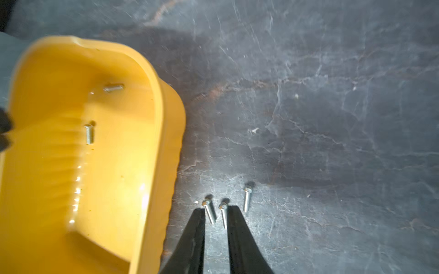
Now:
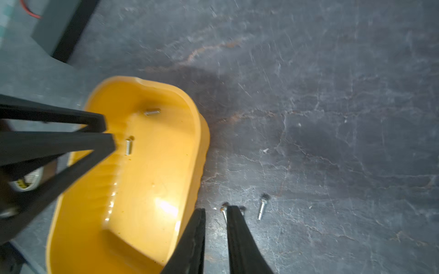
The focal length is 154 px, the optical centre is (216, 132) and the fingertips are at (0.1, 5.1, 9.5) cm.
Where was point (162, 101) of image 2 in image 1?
[123, 74]
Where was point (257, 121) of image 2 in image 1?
[244, 94]
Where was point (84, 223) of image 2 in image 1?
[43, 226]
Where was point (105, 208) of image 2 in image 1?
[68, 208]
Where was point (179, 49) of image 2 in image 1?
[142, 4]
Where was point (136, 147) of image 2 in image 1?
[99, 134]
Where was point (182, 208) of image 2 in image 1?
[148, 201]
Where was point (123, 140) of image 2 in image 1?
[81, 126]
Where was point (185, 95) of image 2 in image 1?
[140, 56]
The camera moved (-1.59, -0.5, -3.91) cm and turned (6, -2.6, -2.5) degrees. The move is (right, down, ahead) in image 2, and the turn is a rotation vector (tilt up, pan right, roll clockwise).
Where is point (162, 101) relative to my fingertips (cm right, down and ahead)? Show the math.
In image 1: (123, 74)
Lens distortion: small
Without the rotation = (123, 74) rotated by (-6, 2.6, 2.5) degrees = (137, 89)
Parallax in x = 137 - 162 = -25 px
Pixels from centre = 137 - 216 = -79 px
Depth = (focal length * move right - pixels from centre * move ahead) / parallax = (154 * (-1.59) - (-79) * (-3.91)) / (-25) = (-244.86 - 308.89) / (-25) = -553.75 / (-25) = 22.1 cm
Right of the camera ≈ -7.8 cm
Down from the camera ≈ -4.1 cm
Offset = (right, down, depth) - fingertips = (-7.8, -4.1, 22.1) - (0.1, 5.1, 9.5) = (-7.9, -9.2, 12.6) cm
Between the fingers? no
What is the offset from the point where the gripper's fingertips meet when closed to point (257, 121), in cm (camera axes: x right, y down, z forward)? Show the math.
In image 1: (244, 94)
Lens distortion: small
Without the rotation = (244, 94) rotated by (-6, 2.6, 2.5) degrees = (252, 112)
Parallax in y = 112 - 121 = -9 px, too small to triangulate
Depth by eye ≈ 19.5 cm
Right of the camera = (x - centre x) * depth / focal length = (257 - 216) * 19.5 / 154 = 5.2 cm
Down from the camera = (y - centre y) * depth / focal length = (121 - 132) * 19.5 / 154 = -1.4 cm
Offset = (right, down, depth) - fingertips = (5.2, -1.4, 19.5) - (0.1, 5.1, 9.5) = (5.1, -6.5, 10.0) cm
Between the fingers? no
